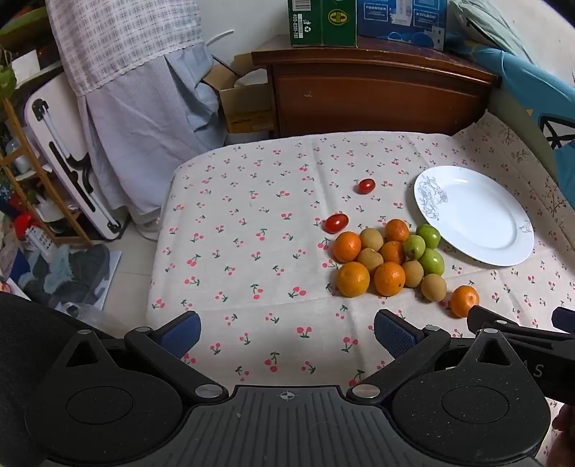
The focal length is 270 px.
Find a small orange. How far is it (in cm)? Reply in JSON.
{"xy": [348, 242], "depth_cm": 27.7}
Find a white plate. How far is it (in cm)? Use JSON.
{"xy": [474, 213], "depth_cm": 31.9}
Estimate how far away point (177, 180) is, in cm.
41.8
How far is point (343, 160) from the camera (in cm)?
41.2
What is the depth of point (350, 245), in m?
0.28
